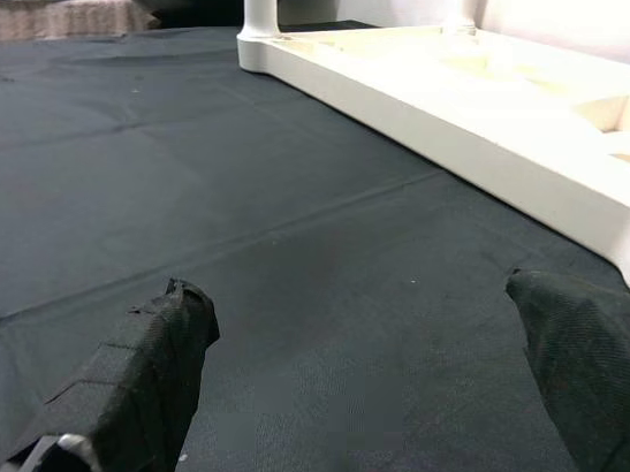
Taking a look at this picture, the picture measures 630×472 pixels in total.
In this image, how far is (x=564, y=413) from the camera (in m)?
0.08

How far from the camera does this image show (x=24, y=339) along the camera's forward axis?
0.18 meters

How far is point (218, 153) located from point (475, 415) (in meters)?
0.25

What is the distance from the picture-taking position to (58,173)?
303 millimetres

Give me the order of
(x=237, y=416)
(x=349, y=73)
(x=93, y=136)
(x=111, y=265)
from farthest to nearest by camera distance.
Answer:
(x=349, y=73) > (x=93, y=136) > (x=111, y=265) > (x=237, y=416)

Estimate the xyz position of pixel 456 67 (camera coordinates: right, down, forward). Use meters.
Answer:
(0.152, -0.179, 0.497)

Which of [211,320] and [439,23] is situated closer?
[211,320]

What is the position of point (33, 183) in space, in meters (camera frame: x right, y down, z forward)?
(-0.168, -0.031, 0.290)

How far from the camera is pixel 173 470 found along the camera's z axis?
0.08 meters

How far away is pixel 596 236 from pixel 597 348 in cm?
22.0

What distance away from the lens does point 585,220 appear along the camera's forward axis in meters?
0.26

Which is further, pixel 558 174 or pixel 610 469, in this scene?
pixel 558 174

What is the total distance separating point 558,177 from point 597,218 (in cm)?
3.3

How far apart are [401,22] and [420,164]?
0.59m

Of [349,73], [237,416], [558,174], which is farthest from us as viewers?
[349,73]

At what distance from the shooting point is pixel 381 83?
0.41 metres

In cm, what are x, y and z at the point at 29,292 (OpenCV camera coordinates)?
(-12.2, 2.4, 20.5)

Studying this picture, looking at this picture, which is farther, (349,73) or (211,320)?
(349,73)

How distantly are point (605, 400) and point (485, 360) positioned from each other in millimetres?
116

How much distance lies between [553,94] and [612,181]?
22.2 cm

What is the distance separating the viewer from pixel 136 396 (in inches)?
2.67

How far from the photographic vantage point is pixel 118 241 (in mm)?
241

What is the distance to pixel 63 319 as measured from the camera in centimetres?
19.2
